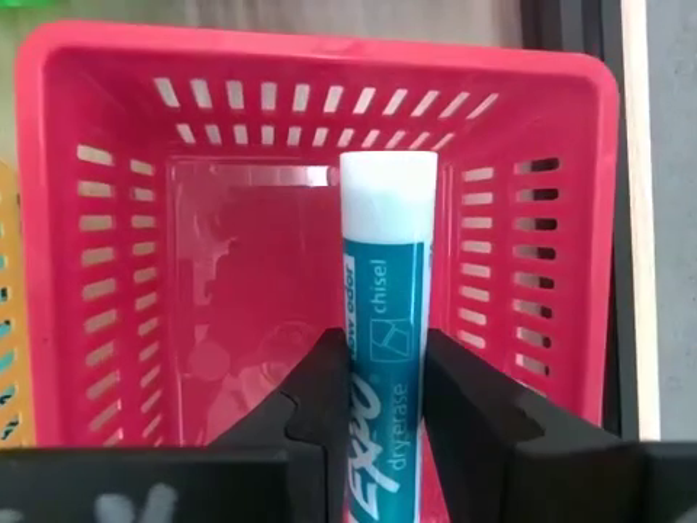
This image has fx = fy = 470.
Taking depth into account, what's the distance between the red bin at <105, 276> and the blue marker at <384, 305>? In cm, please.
6.2
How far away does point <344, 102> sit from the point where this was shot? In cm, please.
10.5
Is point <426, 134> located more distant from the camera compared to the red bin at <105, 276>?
Yep.
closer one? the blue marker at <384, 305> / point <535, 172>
blue marker at <384, 305>
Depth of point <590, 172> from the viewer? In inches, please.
4.0
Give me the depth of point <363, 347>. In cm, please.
8.6
